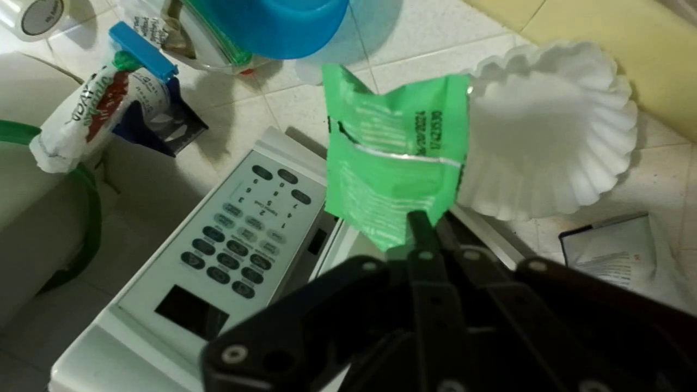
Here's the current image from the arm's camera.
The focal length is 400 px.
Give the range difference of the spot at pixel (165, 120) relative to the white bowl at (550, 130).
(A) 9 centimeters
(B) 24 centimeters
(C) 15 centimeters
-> (A) 9 centimeters
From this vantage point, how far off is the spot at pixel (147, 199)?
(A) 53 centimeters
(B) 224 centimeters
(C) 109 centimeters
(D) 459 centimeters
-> (A) 53 centimeters
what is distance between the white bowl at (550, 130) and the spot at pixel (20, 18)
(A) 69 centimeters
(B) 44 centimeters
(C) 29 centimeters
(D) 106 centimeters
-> (B) 44 centimeters
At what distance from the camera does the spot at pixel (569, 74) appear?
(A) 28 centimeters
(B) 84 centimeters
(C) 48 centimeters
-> (A) 28 centimeters
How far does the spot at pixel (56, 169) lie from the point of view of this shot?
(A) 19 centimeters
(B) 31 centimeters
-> (B) 31 centimeters
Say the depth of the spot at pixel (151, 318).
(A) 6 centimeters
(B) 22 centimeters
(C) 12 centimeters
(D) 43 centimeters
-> (B) 22 centimeters
